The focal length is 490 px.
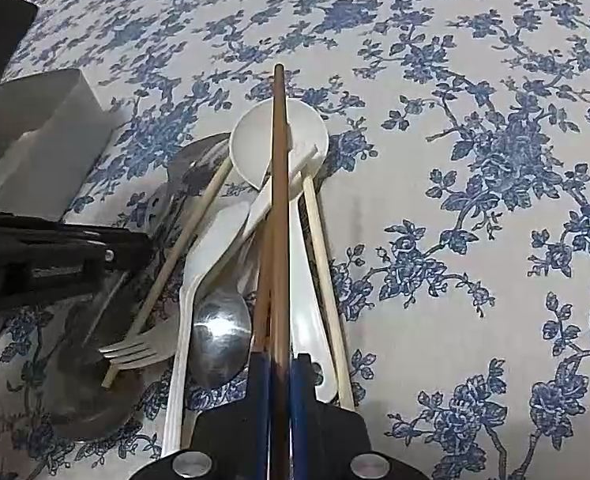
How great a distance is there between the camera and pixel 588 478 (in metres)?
0.146

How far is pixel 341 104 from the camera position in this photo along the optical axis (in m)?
0.305

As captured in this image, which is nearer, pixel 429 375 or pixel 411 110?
pixel 429 375

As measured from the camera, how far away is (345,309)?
0.704ft

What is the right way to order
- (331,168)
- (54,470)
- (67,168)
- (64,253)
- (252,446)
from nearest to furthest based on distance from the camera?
1. (252,446)
2. (64,253)
3. (54,470)
4. (331,168)
5. (67,168)

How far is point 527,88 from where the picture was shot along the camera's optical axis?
0.933ft

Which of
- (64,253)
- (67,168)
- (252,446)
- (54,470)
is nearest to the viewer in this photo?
(252,446)

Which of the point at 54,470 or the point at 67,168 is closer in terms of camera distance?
the point at 54,470

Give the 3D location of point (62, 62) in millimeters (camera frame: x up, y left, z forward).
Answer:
(191, 247, 454)

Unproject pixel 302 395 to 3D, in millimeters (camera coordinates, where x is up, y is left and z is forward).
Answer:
(-34, -2, 102)

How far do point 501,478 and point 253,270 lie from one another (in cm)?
14.4

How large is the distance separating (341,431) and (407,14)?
0.367 metres

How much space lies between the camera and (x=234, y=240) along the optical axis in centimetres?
22.3

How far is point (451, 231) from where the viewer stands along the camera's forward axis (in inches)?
9.04

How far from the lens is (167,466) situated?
76 mm

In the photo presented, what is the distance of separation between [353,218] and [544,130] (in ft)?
0.435

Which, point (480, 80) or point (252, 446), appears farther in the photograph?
point (480, 80)

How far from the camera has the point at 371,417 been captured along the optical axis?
0.183 metres

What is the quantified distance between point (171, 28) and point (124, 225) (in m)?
0.254

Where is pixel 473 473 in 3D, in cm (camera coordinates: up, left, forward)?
(-8.7, -6.8, 16.0)

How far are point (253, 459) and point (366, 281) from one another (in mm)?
147

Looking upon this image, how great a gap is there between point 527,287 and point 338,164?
0.124 m

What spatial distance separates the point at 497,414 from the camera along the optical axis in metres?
0.171
